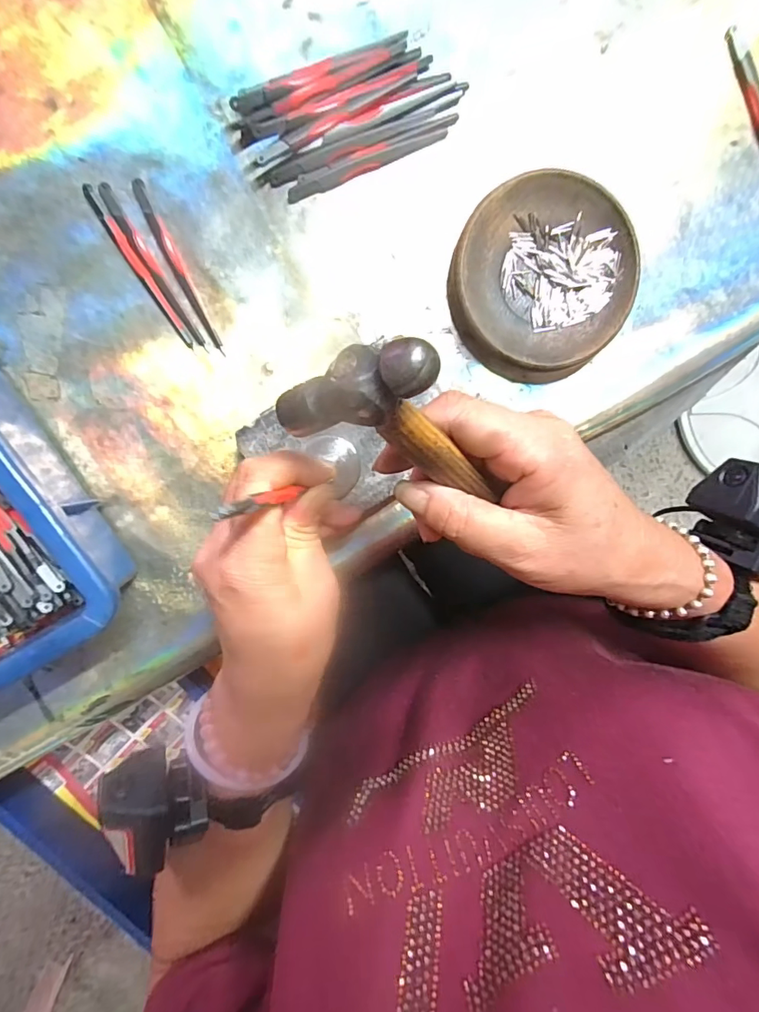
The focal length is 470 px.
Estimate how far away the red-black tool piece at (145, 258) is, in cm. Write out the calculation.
Edges: (97, 188), (193, 346)
Actual size ≈ 11.3 cm
Size in pixels = √((193 - 97)² + (346 - 188)²) = 185 px
Depth = focal length × actual size / size in pixels = 470 × 11.3 / 185 = 28.7 cm
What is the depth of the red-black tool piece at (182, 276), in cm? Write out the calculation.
Edges: (133, 180), (222, 352)
Actual size ≈ 11.8 cm
Size in pixels = √((222 - 133)² + (352 - 180)²) = 194 px
Depth = focal length × actual size / size in pixels = 470 × 11.8 / 194 = 28.6 cm
